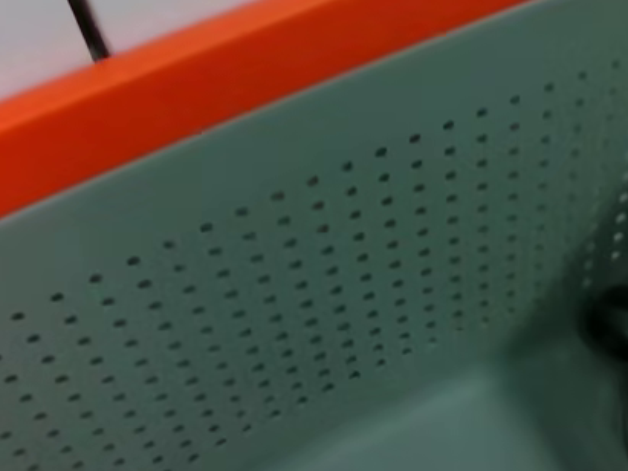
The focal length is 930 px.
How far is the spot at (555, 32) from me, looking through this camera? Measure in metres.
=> It's roughly 0.252 m from the lens.
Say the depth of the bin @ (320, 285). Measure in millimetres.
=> Looks like 293 mm.
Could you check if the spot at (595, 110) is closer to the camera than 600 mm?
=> yep
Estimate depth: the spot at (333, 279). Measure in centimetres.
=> Approximately 29.3 cm.
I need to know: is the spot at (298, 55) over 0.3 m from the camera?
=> nope
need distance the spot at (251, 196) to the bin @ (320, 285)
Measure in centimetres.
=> Looks like 5.5 cm.
